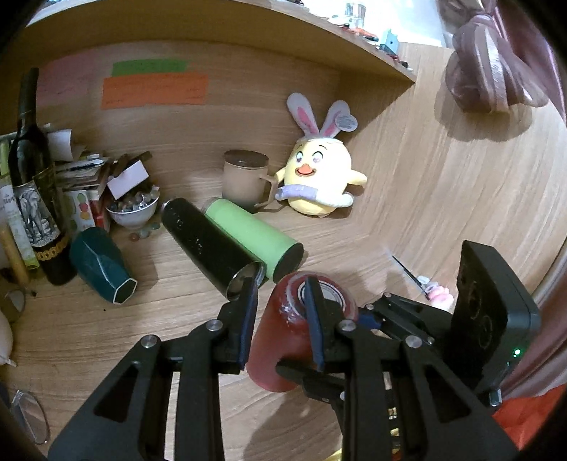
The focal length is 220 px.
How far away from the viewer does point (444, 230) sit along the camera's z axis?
0.328 meters

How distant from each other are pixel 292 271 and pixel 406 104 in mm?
388

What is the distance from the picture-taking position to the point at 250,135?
0.453 m

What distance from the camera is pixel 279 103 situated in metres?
0.437

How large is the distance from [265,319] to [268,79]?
458mm

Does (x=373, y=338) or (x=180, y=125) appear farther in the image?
(x=180, y=125)

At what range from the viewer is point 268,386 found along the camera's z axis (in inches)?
6.13

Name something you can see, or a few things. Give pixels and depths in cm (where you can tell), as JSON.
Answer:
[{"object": "teal cup", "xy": [100, 266], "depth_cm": 18.9}, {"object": "wine bottle", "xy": [36, 183]}, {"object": "beige mug", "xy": [245, 181], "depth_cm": 40.8}, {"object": "green tumbler", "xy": [251, 237], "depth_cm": 30.5}, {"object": "black tumbler", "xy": [208, 248], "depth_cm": 26.8}, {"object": "plush chick", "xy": [319, 179], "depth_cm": 43.1}]

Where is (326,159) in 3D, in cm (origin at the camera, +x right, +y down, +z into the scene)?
(8.8, -14.5, 42.6)

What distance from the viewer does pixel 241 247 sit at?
27.7cm

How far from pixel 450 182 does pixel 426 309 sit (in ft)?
0.878

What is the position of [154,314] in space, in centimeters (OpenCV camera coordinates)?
(-15.8, 10.2, 22.2)

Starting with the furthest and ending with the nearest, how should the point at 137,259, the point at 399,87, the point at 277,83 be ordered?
the point at 277,83, the point at 399,87, the point at 137,259

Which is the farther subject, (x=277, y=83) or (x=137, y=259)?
(x=277, y=83)

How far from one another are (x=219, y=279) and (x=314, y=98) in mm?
465

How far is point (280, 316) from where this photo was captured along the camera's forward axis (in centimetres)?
11.6

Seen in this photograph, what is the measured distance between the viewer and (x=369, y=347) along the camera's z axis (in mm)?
64

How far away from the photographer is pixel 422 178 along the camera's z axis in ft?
1.151
